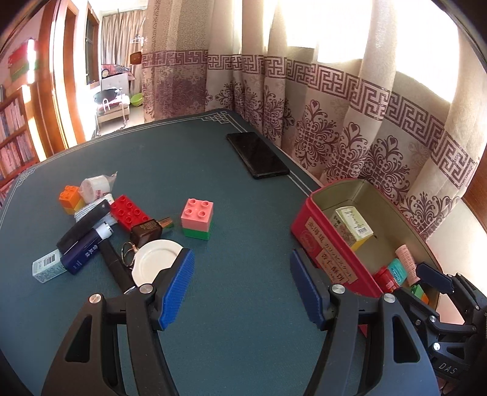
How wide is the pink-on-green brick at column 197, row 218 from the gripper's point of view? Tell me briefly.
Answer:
About 3.5 cm.
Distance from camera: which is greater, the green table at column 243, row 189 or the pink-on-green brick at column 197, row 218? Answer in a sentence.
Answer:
My answer is the green table.
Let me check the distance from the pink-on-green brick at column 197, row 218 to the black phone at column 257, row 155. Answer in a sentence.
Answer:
I get 21.2 cm.
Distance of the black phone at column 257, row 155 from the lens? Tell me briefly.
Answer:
Around 36.7 cm.
